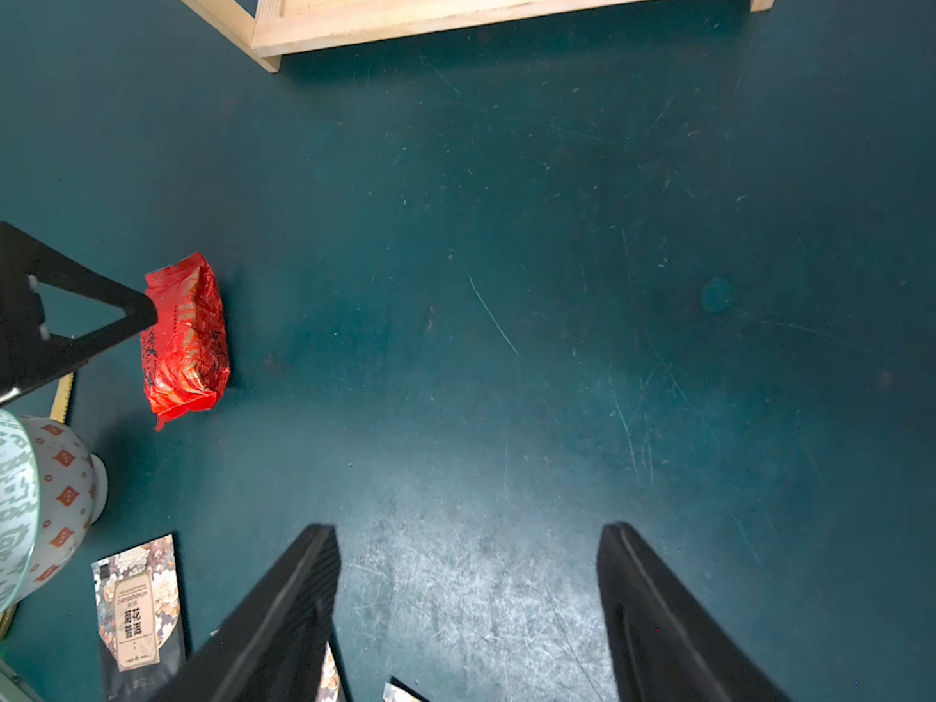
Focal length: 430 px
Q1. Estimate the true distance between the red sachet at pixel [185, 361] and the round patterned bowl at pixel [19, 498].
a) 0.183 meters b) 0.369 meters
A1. a

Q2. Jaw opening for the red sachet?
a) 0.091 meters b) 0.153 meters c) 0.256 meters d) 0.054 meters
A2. d

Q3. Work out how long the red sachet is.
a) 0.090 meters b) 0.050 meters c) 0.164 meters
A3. a

